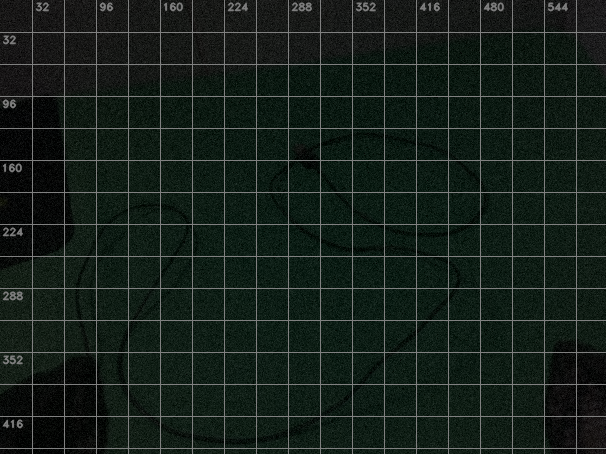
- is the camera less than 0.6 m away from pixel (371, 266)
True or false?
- true
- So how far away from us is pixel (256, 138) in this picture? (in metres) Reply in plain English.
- Pixel (256, 138) is at a depth of 0.558 m.
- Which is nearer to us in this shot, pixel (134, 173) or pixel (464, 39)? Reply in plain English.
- Of pixel (134, 173) and pixel (464, 39), nearest the camera position is pixel (134, 173).
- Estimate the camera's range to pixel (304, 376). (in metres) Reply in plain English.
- From the look of it, pixel (304, 376) is 0.382 m from the camera.
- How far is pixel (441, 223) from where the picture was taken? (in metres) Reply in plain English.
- The z-distance from the camera to pixel (441, 223) is 0.457 m.
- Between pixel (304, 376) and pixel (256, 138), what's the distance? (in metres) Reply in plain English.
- The estimated distance from pixel (256, 138) to pixel (304, 376) is 0.261 m.
